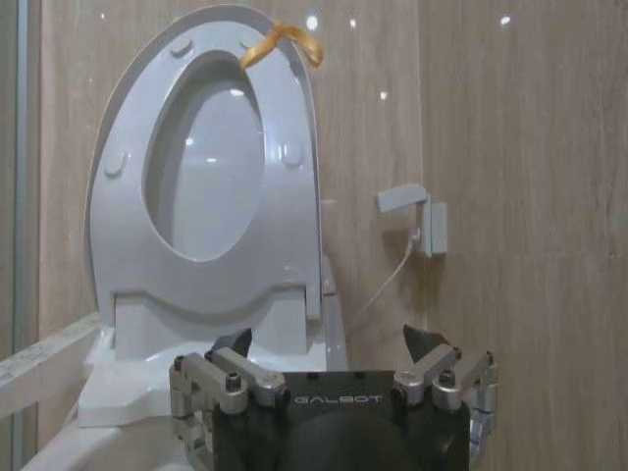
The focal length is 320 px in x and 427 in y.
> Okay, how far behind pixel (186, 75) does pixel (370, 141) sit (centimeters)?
23.1 centimeters
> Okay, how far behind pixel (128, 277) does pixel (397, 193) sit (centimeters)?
24.2 centimeters
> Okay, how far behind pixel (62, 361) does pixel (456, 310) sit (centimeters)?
18.5 centimeters
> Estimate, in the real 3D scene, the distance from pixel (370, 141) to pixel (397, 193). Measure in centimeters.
14.6 centimeters
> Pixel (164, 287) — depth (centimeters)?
49.1 centimeters
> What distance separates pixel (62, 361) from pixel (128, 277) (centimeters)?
13.6 centimeters
